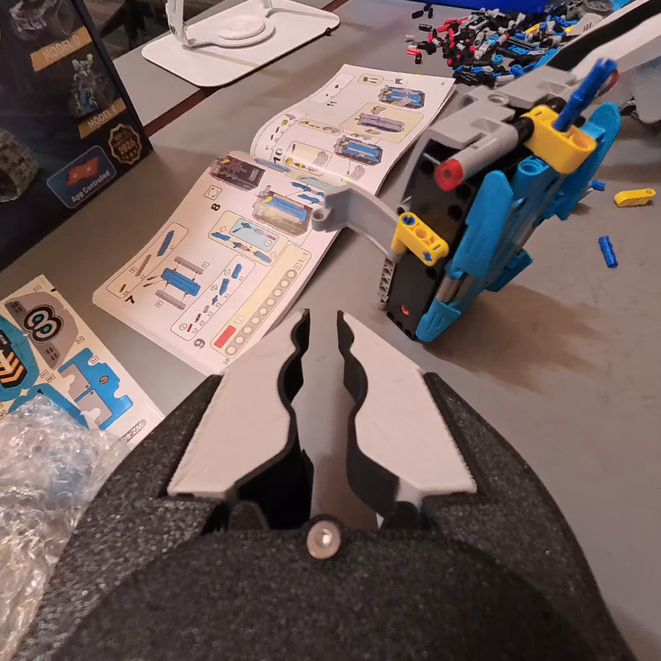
Give the 3D distance separating pixel (93, 336) and pixel (579, 54).
About 39.3 cm
Tell me how far into the scene pixel (572, 88) sits, measured from the camera.
About 10.2 cm
Distance of pixel (572, 88) relative to pixel (138, 411)?
About 23.7 cm
